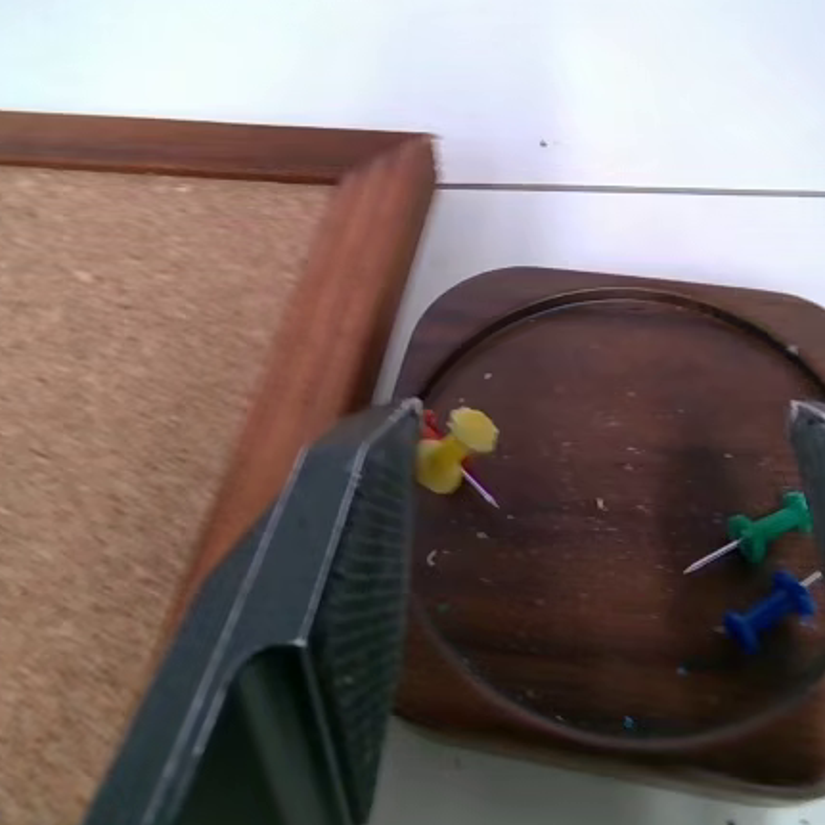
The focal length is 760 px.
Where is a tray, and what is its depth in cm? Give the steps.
Pixel: (646, 334)
Edges: (632, 776), (646, 280)
Apparent size = √((646 - 632)² + (776 - 280)²) = 496 px
True size ≈ 9.0 cm
Depth = focal length × true size / apparent size = 760 × 9.0 / 496 = 13.8 cm
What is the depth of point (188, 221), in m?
0.171
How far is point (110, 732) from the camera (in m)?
0.112
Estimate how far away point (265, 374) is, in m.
0.146
